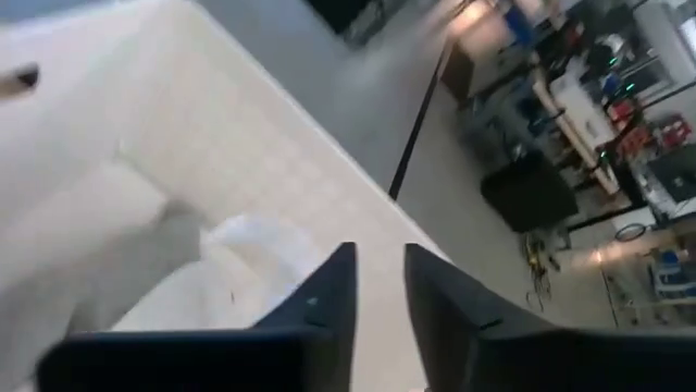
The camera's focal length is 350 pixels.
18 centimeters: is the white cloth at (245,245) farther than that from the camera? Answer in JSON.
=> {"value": true}
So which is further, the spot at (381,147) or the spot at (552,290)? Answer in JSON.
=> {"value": "spot at (552,290)"}
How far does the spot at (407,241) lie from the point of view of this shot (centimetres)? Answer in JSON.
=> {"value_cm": 33.2}
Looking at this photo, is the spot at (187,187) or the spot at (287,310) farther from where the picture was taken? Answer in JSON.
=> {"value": "spot at (187,187)"}
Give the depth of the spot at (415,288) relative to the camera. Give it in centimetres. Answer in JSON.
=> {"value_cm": 9.2}
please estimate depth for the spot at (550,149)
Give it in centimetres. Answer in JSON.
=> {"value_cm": 326.8}
